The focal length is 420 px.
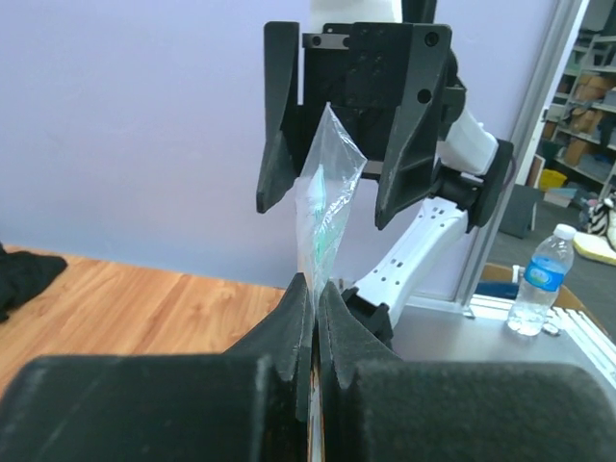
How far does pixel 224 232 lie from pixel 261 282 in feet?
0.429

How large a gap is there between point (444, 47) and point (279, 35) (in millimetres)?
98

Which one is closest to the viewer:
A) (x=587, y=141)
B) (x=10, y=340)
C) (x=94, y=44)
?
(x=10, y=340)

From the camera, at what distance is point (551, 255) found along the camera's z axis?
73.9 cm

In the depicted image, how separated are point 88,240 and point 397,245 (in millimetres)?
635

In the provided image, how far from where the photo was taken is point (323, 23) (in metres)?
0.276

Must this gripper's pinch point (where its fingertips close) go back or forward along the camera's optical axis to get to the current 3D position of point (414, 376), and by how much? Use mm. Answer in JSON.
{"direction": "back", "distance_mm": 116}

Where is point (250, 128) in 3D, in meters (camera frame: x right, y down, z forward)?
(-0.101, -0.182, 0.742)

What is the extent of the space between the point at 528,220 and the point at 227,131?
11.604ft

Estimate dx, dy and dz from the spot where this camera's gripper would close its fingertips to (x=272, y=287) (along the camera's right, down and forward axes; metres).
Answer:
(-0.075, 0.096, 0.712)

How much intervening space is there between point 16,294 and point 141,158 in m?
0.302

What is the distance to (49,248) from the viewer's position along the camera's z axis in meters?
0.859

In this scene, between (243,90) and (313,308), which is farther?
(243,90)

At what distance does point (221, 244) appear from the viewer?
2.743 ft

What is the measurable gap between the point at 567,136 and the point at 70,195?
5.200m

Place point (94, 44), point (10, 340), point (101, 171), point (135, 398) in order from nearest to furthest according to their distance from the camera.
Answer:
point (135, 398) → point (10, 340) → point (94, 44) → point (101, 171)

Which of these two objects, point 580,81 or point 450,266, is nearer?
point 450,266

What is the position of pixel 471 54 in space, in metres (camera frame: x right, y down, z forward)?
(0.267, -0.289, 0.674)

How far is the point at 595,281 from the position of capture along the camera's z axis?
3.051 m

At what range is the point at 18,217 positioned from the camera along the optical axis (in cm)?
83.4

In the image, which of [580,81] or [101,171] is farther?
[580,81]

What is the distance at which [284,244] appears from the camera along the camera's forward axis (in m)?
0.831

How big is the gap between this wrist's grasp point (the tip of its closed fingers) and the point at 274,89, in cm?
14.9

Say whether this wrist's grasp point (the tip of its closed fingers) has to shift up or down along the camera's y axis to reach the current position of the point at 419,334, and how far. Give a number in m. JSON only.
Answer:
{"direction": "down", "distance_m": 0.165}

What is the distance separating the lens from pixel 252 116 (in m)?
0.735

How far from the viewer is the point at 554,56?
65.5cm

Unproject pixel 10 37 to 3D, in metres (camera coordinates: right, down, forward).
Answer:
(-0.499, -0.325, 0.702)
